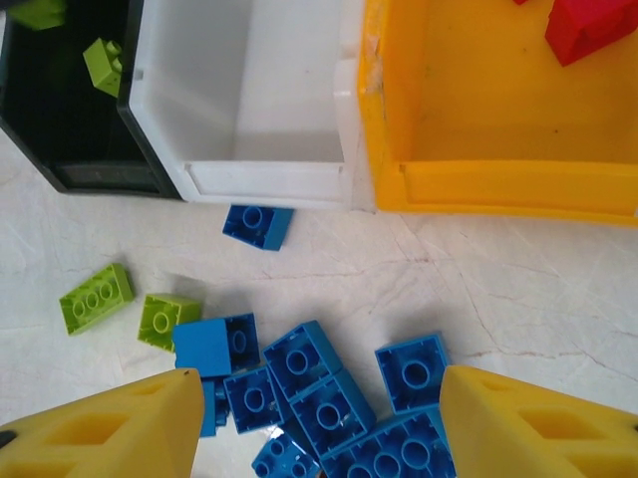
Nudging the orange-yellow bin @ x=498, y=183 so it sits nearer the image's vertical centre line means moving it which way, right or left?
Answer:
Left
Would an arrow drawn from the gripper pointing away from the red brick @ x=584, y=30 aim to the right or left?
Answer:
Left
